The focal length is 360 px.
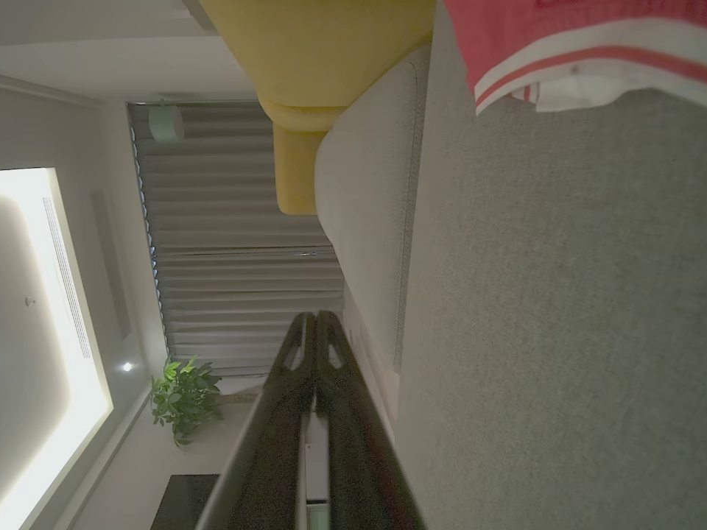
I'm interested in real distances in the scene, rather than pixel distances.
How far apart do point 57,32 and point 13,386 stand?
2204 mm

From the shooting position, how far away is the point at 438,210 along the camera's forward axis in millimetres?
320

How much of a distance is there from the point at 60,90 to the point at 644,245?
3.38m

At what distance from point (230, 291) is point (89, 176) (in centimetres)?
163.8

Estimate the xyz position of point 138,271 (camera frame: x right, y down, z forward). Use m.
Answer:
(-2.179, 0.063, 3.460)

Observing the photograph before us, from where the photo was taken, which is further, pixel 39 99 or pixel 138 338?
pixel 138 338

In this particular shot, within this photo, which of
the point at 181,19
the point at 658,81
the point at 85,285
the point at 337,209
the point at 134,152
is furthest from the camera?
the point at 134,152

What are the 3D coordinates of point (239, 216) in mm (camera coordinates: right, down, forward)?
(-1125, -478, 3534)

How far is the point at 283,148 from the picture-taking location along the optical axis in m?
2.67

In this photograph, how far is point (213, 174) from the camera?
3.40 metres

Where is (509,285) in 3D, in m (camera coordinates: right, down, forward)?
(0.086, 0.012, 0.210)

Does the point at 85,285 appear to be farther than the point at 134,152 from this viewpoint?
No

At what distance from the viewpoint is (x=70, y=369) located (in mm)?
2716

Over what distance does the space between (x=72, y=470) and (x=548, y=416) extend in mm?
3587

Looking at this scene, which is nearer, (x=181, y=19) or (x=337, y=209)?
(x=337, y=209)

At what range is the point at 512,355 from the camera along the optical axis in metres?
0.20

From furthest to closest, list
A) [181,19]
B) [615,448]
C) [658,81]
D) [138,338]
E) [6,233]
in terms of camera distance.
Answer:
[138,338] → [6,233] → [181,19] → [615,448] → [658,81]

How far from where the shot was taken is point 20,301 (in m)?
2.24

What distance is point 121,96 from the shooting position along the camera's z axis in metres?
2.83

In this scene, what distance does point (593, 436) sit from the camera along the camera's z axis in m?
0.15

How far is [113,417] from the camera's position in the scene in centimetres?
308.8

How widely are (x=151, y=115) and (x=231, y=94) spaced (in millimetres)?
670

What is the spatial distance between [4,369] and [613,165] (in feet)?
10.33
